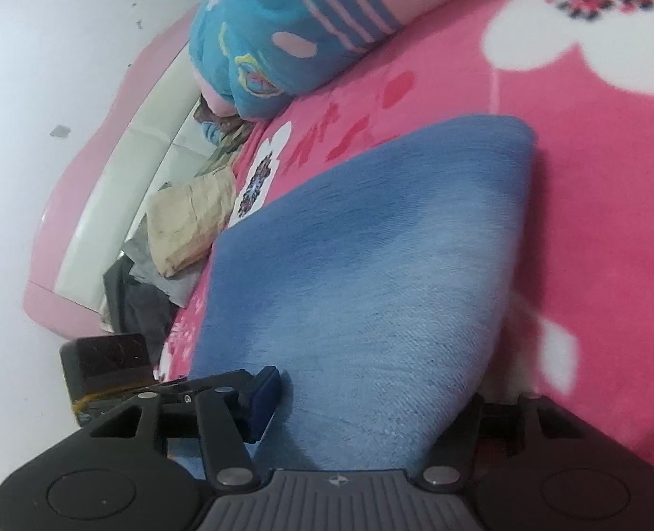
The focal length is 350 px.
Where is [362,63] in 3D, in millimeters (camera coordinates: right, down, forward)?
(42, -256, 392)

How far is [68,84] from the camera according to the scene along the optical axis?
101.0 centimetres

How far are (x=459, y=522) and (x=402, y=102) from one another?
29.0 cm

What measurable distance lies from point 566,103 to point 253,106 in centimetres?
64.8

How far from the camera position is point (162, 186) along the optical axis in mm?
1066

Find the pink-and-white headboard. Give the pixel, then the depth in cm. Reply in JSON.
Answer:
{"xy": [105, 193], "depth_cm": 102.7}

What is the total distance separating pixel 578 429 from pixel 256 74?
0.651 m

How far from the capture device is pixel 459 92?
0.671ft

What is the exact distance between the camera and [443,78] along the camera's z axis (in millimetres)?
228

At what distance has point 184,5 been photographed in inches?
49.29

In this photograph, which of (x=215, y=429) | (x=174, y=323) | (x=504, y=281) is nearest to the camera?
(x=215, y=429)

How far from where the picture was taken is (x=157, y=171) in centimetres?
111.2

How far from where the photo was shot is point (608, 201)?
0.304 ft

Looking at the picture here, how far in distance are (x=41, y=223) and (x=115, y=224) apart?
0.304 metres

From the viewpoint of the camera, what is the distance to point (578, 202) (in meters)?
0.105

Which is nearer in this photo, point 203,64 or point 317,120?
point 317,120

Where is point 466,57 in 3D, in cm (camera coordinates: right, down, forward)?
(10.0, -15.5, 21.2)

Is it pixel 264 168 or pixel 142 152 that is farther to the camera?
pixel 142 152
